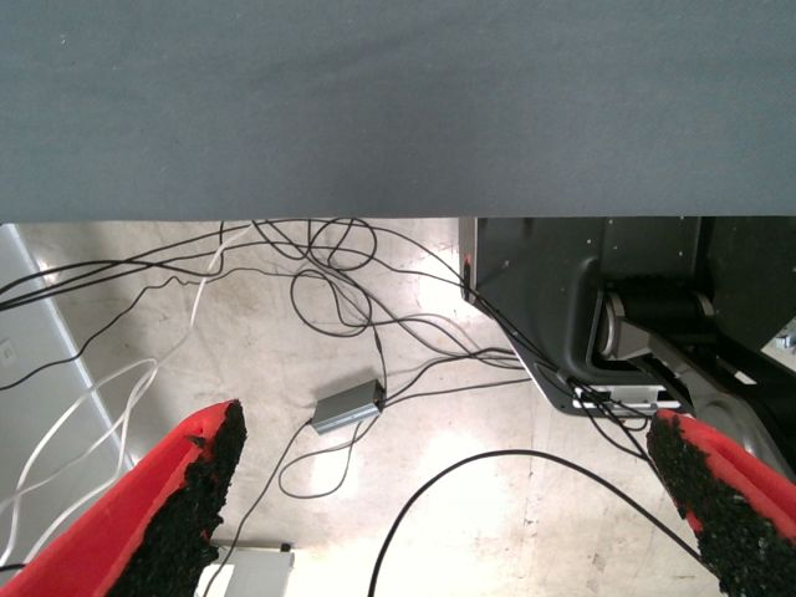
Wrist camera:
In real life, the small grey box at <361, 403> is about 0.23 metres long.
The width of the small grey box at <361, 403> is 0.10 metres.
